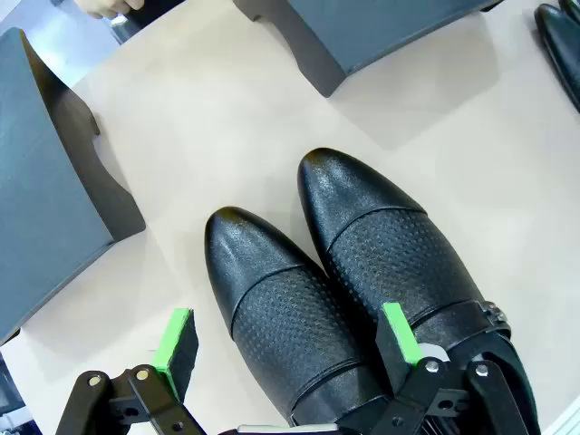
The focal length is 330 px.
(1) From this vantage point, how far off is the spot at pixel x=521, y=171?
Solution: 0.242 m
(2) From this vantage point, how far off is the spot at pixel x=220, y=134?
Solution: 0.274 m
(3) From this vantage point, how far off is the spot at pixel x=468, y=149?
Solution: 0.250 m
(4) From this vantage point, how far off is the spot at pixel x=247, y=281?
Solution: 0.210 m
(5) From this vantage point, how far off is the spot at pixel x=551, y=143?
Solution: 0.241 m
(6) From this vantage point, how far off is the spot at pixel x=92, y=265?
Solution: 0.271 m
(7) How much distance lies between the spot at pixel x=551, y=143 and the spot at pixel x=92, y=265, point to point?
Solution: 0.458 m
